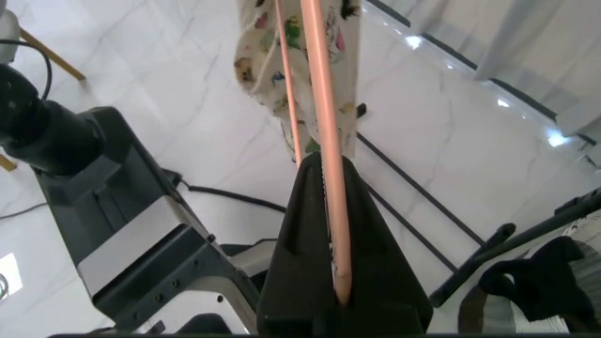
Q1. At what distance from the camera does point <564, 41> appear?
A1. About 42.9 inches

Q2. At what distance from the camera does point <592, 178> appear?
A2. About 44.2 inches

Q3. At what distance from the camera does point <209, 105> appear?
A3. About 56.0 inches

Q4. At what distance from the camera does point <503, 205> appear?
A4. About 43.5 inches

Q5. At what distance from the camera does point <187, 290> appear?
A5. About 14.5 inches

Q6. At what distance from the camera does point <23, 221> appear?
A6. About 49.0 inches

